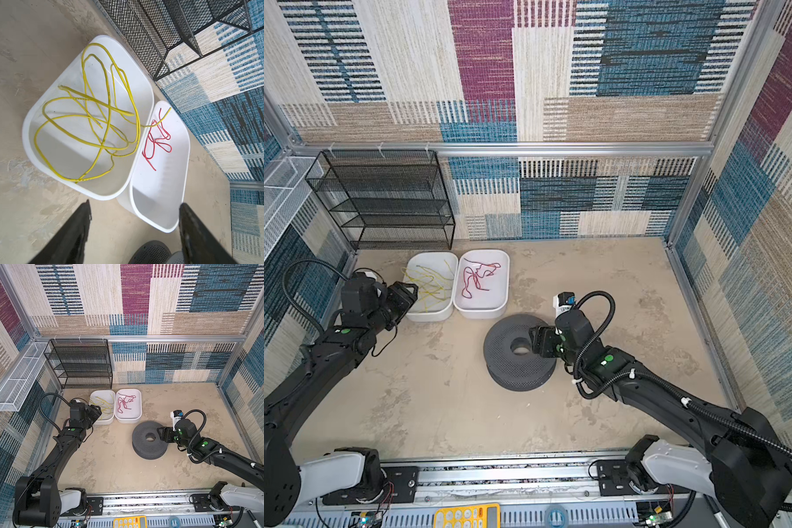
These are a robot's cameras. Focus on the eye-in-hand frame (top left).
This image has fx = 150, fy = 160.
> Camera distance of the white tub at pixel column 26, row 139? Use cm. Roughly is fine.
15 centimetres
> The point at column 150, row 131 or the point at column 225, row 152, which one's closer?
The point at column 150, row 131
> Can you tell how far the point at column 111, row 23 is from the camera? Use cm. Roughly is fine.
37 centimetres
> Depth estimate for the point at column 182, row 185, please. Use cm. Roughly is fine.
35 centimetres
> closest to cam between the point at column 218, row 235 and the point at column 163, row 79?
The point at column 163, row 79
